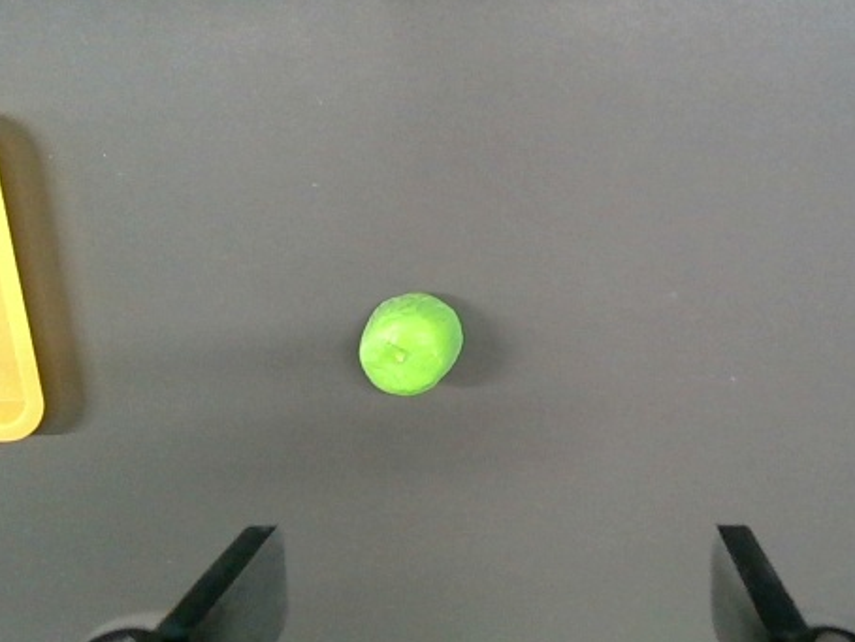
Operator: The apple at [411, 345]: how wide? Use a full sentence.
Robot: To grasp the apple at [411, 345], the gripper must open about 7.1 centimetres.
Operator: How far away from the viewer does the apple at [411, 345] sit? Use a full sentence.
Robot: Measured from the camera, the apple at [411, 345] is 52.6 centimetres away.
